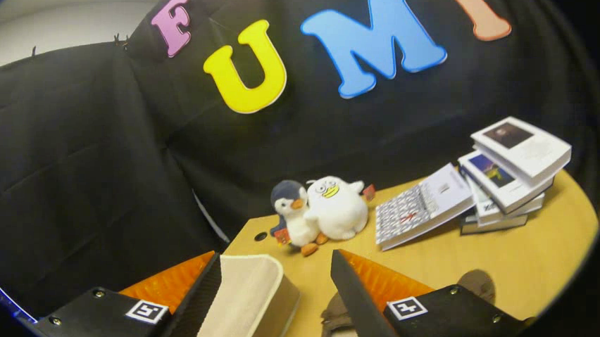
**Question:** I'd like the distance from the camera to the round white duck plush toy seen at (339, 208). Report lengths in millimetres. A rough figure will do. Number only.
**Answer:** 595

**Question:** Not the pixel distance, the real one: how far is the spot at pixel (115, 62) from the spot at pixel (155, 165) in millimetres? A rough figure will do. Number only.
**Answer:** 742

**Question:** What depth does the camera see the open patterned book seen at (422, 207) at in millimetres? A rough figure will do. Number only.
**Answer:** 494

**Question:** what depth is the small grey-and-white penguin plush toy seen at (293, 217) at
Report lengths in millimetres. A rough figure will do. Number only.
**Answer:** 622

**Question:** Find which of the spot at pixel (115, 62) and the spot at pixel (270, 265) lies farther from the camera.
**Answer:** spot at pixel (115, 62)

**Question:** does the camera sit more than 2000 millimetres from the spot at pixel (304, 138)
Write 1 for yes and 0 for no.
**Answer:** 0

